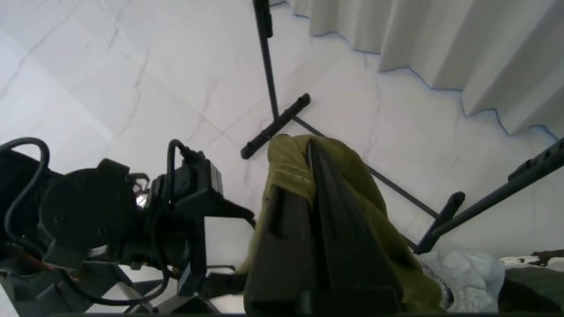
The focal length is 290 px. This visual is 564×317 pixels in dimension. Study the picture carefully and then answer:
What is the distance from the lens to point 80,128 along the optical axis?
129.1 centimetres

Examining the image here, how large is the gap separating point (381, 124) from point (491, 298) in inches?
32.34

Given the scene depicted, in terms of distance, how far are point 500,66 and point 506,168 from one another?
15.08 inches

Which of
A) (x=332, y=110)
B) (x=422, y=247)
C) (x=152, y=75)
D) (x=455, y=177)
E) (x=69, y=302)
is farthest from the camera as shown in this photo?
(x=152, y=75)

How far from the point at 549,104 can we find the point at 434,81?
1.293 feet

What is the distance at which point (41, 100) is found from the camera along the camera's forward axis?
54.60 inches

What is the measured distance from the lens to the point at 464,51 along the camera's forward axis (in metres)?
1.055

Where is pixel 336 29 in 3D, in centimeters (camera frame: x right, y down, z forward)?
(28.7, -66.8, 145.8)

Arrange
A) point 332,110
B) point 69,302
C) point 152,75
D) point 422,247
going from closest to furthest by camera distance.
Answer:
point 69,302, point 422,247, point 332,110, point 152,75

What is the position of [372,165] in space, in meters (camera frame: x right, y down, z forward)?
(0.358, 0.030, 1.104)

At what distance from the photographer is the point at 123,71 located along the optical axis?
1468 millimetres

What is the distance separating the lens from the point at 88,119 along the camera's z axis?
4.306 ft

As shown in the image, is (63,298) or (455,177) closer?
(63,298)

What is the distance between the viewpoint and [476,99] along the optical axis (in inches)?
43.12

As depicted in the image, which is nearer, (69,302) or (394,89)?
(69,302)

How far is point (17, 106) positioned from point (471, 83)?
6.868 ft

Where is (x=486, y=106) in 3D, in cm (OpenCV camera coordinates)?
(80.6, -20.5, 109.5)

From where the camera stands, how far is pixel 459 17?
0.972 meters

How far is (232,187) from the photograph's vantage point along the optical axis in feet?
3.638

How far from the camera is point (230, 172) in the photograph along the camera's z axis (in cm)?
114.3

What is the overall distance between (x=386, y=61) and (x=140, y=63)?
1249 millimetres

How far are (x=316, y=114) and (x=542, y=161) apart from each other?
0.842 metres

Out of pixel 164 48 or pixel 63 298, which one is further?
pixel 164 48
